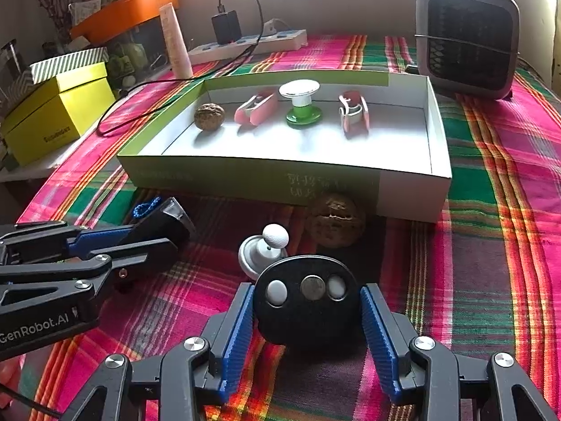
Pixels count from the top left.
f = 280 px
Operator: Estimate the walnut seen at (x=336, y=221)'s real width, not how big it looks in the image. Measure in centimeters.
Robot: Approximately 3.0 centimeters.
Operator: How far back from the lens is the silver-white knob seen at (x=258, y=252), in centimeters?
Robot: Approximately 13.2 centimeters.
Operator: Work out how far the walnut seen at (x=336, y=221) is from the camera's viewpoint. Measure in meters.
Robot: Approximately 0.134 meters.
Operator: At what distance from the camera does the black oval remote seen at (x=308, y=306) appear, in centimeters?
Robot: Approximately 11.2 centimeters.
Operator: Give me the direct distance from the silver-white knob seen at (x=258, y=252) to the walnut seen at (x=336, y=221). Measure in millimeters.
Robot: Approximately 40 millimeters.
